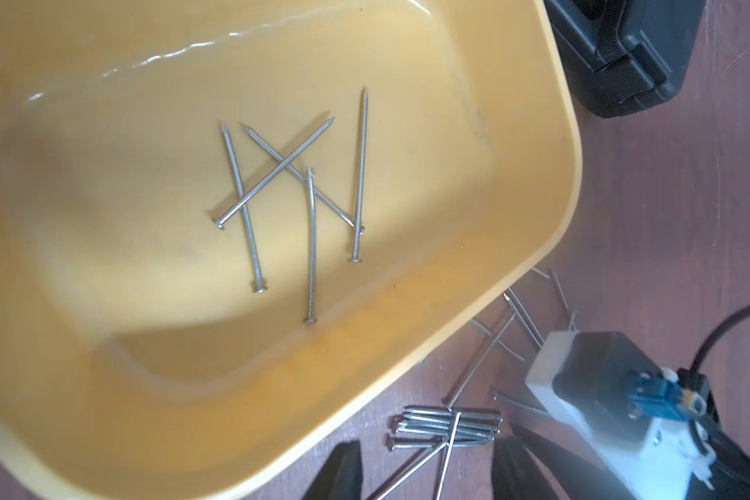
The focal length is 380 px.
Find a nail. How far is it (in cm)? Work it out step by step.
Position in the image: (327, 124)
Endpoints: (217, 225), (331, 118)
Apparent size = √((331 - 217)² + (225 - 118)²) = 156 px
True size ≈ 7.4 cm
Distance = focal length · true size / apparent size = 380 · 7.4 / 156 = 18.0 cm
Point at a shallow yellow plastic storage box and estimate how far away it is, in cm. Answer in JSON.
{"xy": [95, 32], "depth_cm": 13.9}
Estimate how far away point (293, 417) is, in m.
0.145
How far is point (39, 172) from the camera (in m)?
0.146
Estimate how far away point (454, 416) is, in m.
0.245
